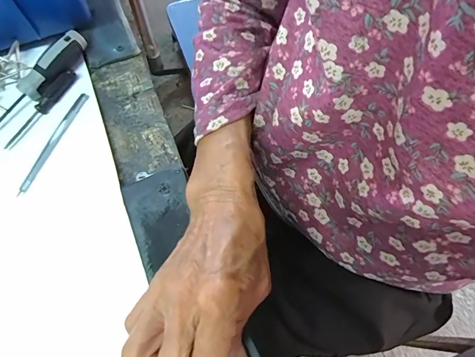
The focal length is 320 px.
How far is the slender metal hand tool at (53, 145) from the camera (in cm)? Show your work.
Edge pixels: (85, 93), (17, 196)
Real span across the view ≈ 10.9 cm
Span in the image = √((85 − 17)² + (196 − 93)²) = 123 px
Depth = focal length × real span ÷ span in the image = 320 × 10.9 ÷ 123 = 28.4 cm
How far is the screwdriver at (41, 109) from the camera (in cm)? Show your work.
Edge pixels: (73, 71), (4, 148)
Real span across the view ≈ 9.6 cm
Span in the image = √((73 − 4)² + (148 − 71)²) = 103 px
Depth = focal length × real span ÷ span in the image = 320 × 9.6 ÷ 103 = 29.8 cm
